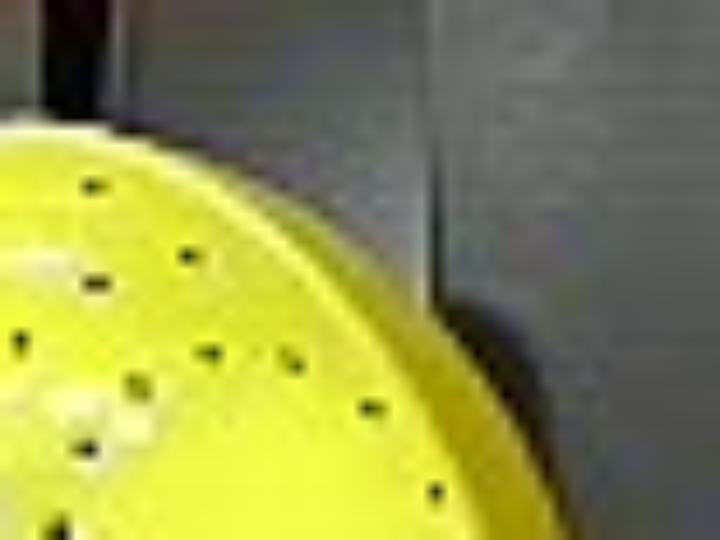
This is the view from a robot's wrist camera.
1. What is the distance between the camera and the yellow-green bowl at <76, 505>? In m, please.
0.174 m
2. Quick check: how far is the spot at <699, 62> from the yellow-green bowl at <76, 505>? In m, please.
0.323 m
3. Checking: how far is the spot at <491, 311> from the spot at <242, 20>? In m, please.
0.216 m
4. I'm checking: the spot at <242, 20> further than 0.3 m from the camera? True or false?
True
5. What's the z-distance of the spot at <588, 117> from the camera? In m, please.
0.452 m
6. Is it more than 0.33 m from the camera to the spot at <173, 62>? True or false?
True
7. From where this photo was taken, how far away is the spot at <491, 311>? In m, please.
0.458 m
